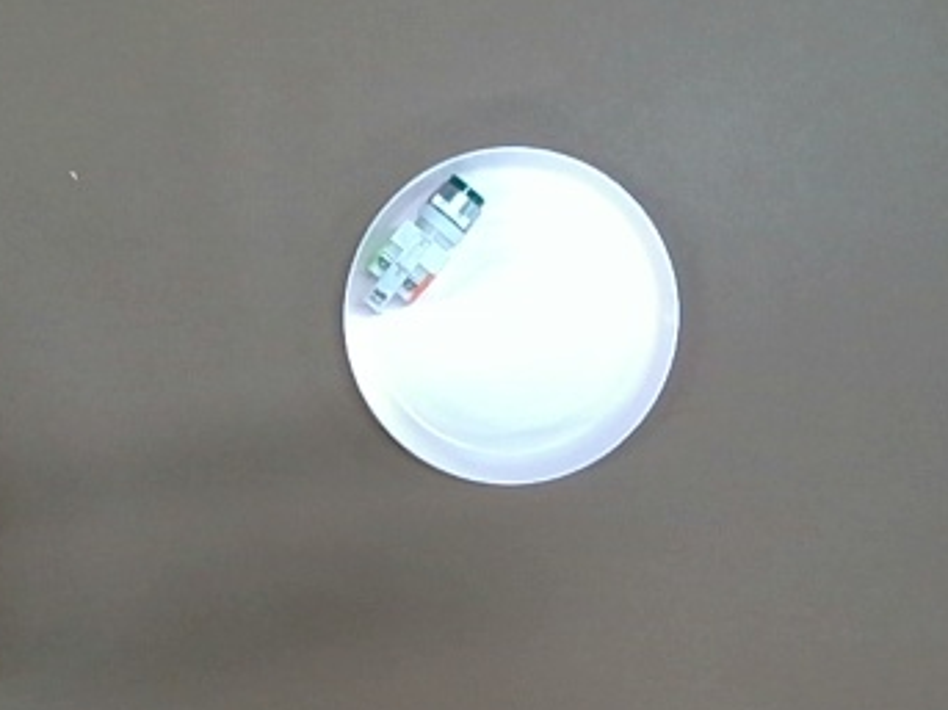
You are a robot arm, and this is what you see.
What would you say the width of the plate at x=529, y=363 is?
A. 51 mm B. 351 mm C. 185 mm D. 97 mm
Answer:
C.
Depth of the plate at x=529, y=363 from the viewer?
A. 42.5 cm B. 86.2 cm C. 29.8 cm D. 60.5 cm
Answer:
D.
